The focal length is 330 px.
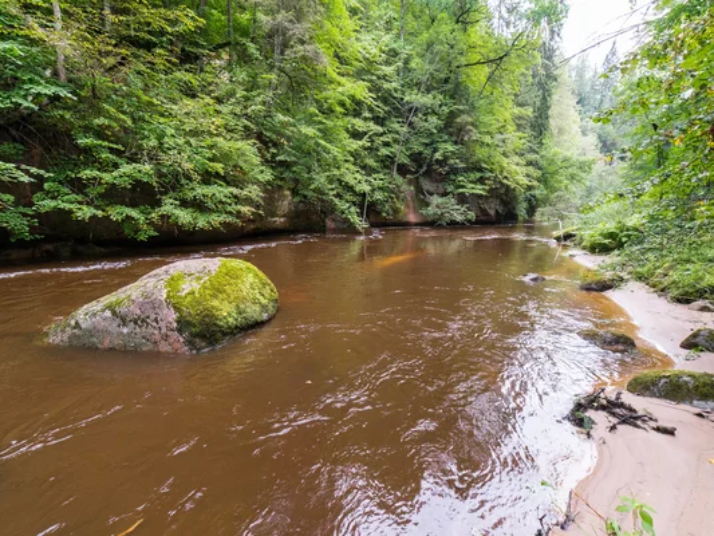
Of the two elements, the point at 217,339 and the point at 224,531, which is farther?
the point at 217,339

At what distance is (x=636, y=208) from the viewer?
4.61 metres

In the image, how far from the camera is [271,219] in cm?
1288

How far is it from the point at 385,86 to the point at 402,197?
19.1 feet

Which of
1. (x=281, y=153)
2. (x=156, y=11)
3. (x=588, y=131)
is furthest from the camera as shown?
(x=588, y=131)

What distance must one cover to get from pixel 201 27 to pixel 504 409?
1442 centimetres

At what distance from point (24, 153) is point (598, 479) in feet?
35.8

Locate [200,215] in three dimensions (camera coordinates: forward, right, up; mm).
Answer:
(8839, -4087, 1387)

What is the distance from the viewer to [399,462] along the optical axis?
94.0 inches

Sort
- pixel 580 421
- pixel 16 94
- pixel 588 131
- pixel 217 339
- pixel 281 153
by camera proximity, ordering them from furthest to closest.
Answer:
pixel 588 131
pixel 281 153
pixel 16 94
pixel 217 339
pixel 580 421

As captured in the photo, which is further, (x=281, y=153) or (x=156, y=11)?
(x=281, y=153)

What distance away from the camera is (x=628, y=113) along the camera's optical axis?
289cm

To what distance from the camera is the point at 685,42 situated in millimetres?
2298

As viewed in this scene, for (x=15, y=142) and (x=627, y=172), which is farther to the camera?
(x=627, y=172)

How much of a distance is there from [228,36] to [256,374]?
1315 centimetres

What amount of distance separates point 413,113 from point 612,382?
1835 cm

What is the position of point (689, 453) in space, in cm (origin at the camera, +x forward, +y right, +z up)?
(233, 242, -135)

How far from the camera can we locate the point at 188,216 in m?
8.44

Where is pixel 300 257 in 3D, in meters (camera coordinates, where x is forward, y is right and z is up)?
(9.69, -1.62, 0.29)

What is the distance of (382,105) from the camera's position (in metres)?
17.7

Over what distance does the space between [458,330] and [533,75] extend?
85.3ft

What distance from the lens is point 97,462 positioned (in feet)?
7.69

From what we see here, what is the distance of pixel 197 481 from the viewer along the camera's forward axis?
220 cm
